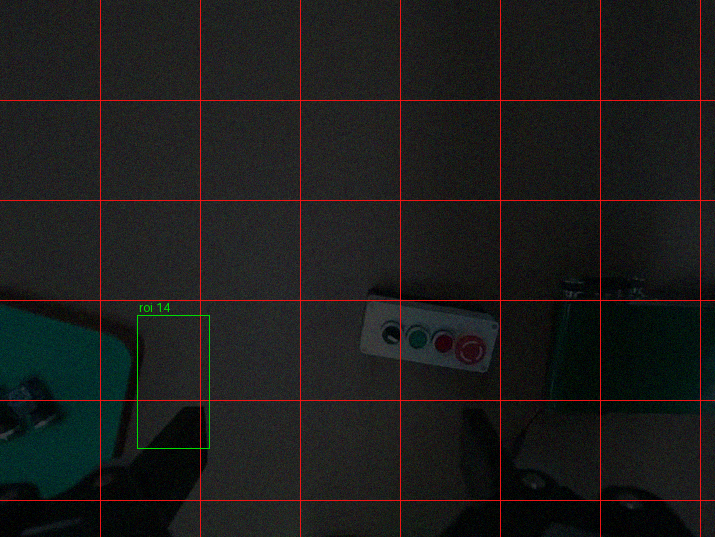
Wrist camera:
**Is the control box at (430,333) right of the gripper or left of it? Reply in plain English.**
That's right.

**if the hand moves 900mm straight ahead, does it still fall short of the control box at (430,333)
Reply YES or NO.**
NO

